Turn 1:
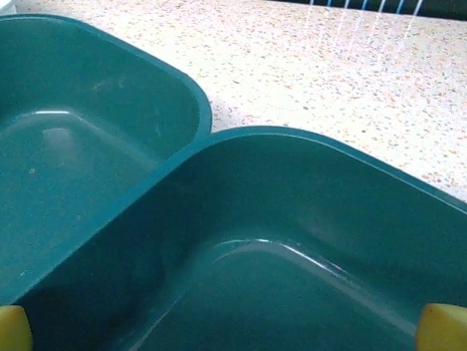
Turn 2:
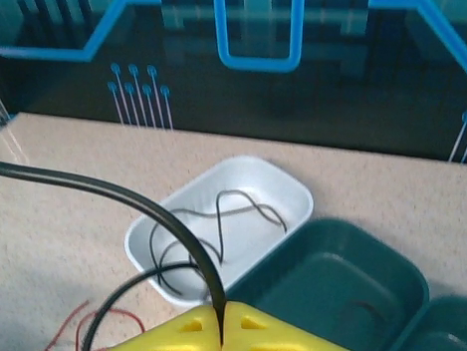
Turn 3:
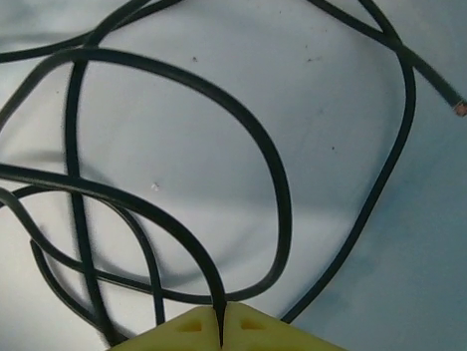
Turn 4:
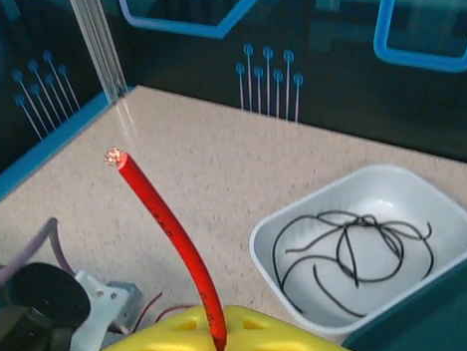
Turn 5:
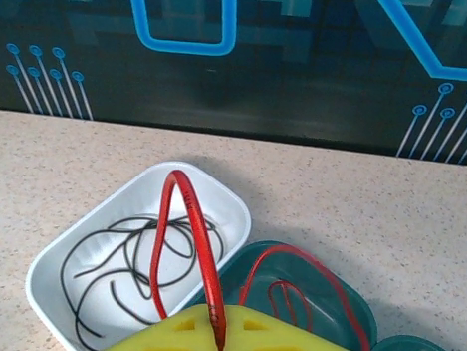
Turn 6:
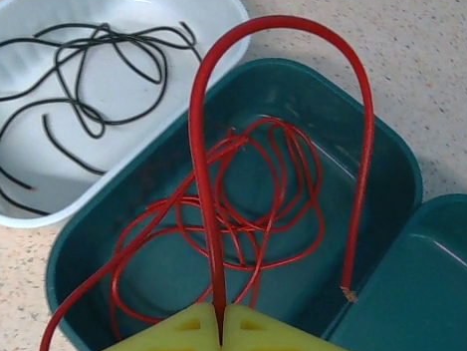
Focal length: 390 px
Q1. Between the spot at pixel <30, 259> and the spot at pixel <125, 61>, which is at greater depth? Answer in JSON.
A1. {"result": "spot at pixel <125, 61>"}

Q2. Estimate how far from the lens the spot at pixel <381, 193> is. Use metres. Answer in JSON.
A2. {"result_m": 0.308}

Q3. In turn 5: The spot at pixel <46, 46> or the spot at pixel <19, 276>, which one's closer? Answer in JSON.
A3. {"result": "spot at pixel <19, 276>"}

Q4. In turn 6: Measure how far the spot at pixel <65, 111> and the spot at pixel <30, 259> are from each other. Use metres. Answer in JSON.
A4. {"result_m": 0.126}

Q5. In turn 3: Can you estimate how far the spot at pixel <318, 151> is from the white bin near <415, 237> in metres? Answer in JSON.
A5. {"result_m": 0.045}

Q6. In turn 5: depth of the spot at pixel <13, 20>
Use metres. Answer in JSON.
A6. {"result_m": 0.528}

